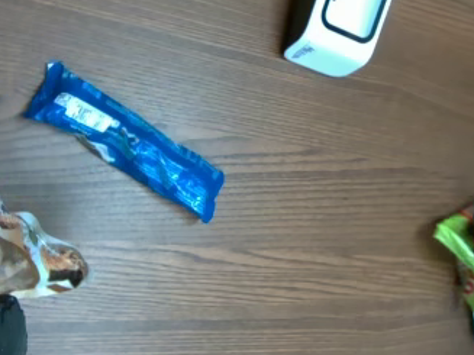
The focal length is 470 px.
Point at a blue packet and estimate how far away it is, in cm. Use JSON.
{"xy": [68, 105], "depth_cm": 39.7}
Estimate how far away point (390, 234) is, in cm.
60.4
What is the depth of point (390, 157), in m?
0.613
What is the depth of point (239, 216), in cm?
50.5
